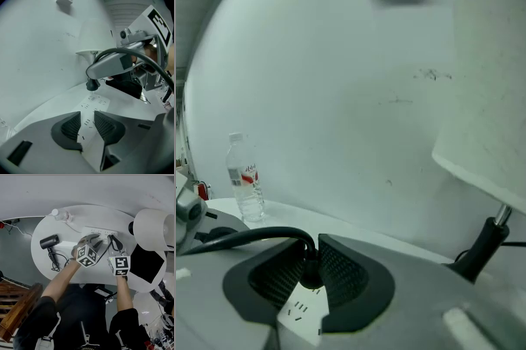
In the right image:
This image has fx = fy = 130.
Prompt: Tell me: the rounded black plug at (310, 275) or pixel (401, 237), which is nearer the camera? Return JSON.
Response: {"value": "rounded black plug at (310, 275)"}

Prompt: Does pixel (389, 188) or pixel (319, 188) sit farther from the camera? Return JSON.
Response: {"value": "pixel (319, 188)"}

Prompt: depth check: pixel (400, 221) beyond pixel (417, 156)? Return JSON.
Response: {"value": true}

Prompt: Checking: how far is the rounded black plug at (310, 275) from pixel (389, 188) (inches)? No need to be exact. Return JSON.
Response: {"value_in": 8}

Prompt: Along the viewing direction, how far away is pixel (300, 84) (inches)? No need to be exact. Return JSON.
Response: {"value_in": 10}

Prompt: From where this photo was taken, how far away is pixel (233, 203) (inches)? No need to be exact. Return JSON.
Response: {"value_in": 12}

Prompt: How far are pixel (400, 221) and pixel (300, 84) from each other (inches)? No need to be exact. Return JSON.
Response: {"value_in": 15}

